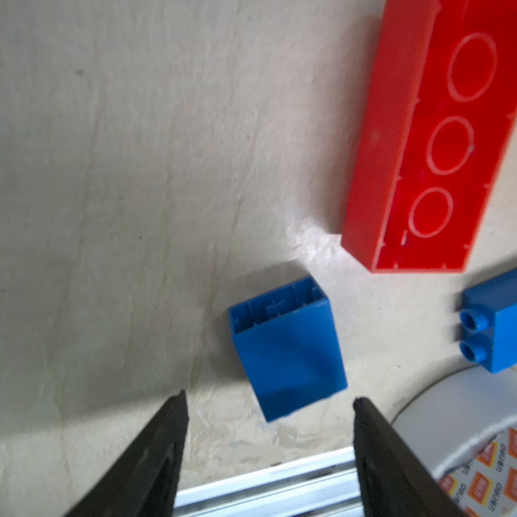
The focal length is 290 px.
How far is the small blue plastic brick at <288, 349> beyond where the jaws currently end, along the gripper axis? 1 centimeter
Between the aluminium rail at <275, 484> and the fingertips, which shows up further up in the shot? the fingertips
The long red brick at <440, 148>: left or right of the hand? right
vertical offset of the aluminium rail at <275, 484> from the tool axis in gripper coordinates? 7 centimeters down
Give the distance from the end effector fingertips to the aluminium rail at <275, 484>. 7 centimeters
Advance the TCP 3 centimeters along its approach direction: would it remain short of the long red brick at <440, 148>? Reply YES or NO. NO
